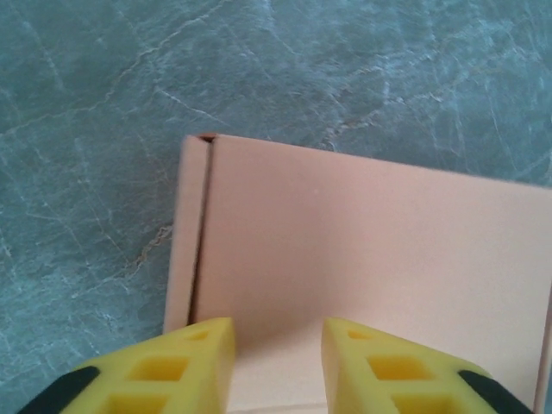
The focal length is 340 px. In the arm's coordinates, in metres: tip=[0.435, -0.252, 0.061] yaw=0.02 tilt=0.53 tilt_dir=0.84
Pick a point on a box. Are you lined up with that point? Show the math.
Box: pixel (294, 236)
Spot straight below the gripper: (257, 311)
Offset right in the picture ≈ 0.014 m
Offset up in the picture ≈ 0.024 m
Picture right, in the arm's axes = (cos(yaw), sin(yaw)) = (cos(0.02), sin(0.02)) = (1.000, 0.020)
Picture up, in the arm's axes = (-sin(yaw), cos(yaw)) = (-0.020, 1.000)
Move = offset right × picture right + offset up × picture up = 0.014 × (1.000, 0.020) + 0.024 × (-0.020, 1.000) = (0.014, 0.024) m
New position = tip + move = (0.435, -0.252) + (0.014, 0.024) = (0.449, -0.228) m
Distance to move = √(0.014² + 0.024²) = 0.028 m
Lined up (within 0.02 m)? 0.028 ≥ 0.02, so no
